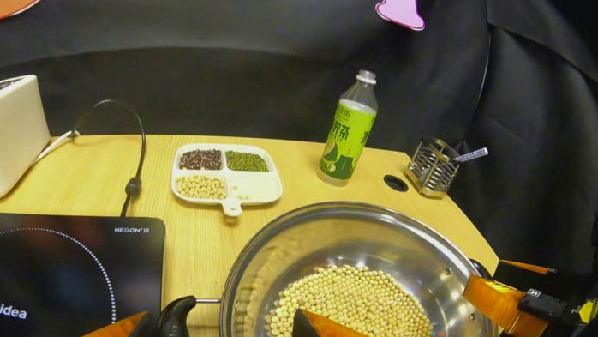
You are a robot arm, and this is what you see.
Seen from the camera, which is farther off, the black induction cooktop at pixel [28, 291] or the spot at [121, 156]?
spot at [121, 156]
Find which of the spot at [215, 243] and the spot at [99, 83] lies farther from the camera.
spot at [99, 83]
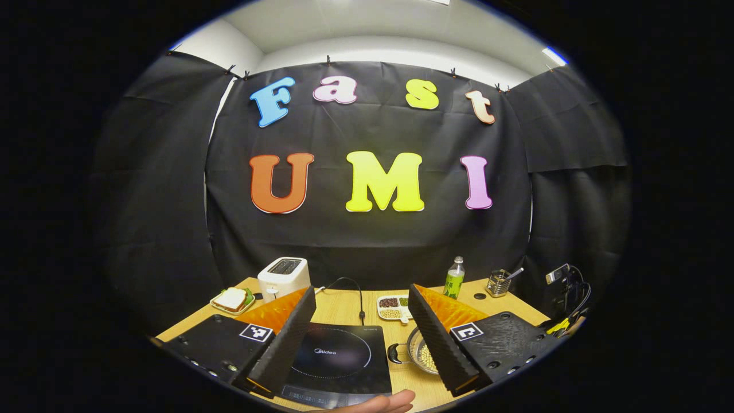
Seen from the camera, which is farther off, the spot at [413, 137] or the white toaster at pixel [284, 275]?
spot at [413, 137]
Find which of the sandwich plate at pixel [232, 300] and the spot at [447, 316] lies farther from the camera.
sandwich plate at pixel [232, 300]
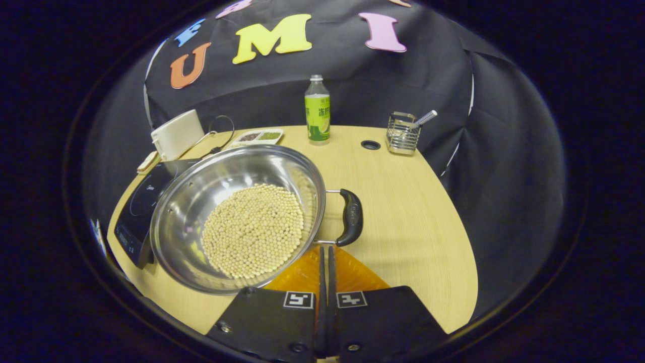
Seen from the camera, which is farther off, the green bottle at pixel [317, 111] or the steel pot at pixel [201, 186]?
green bottle
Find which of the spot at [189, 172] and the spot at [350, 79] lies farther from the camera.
spot at [350, 79]
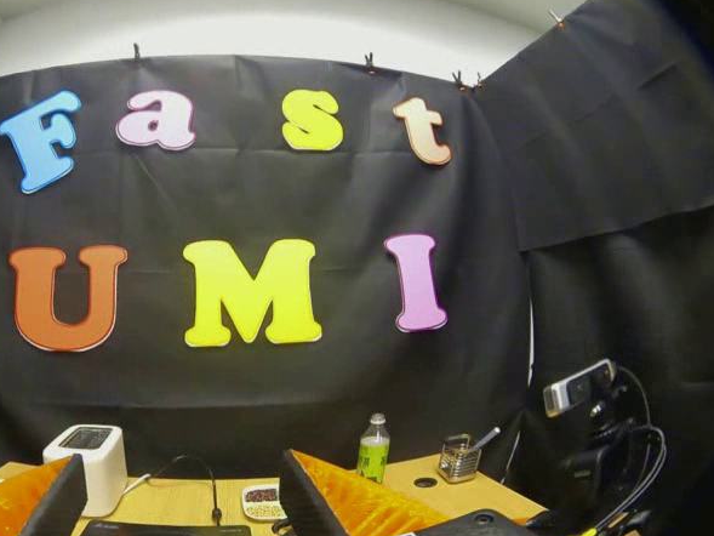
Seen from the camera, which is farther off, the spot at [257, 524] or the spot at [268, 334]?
spot at [268, 334]
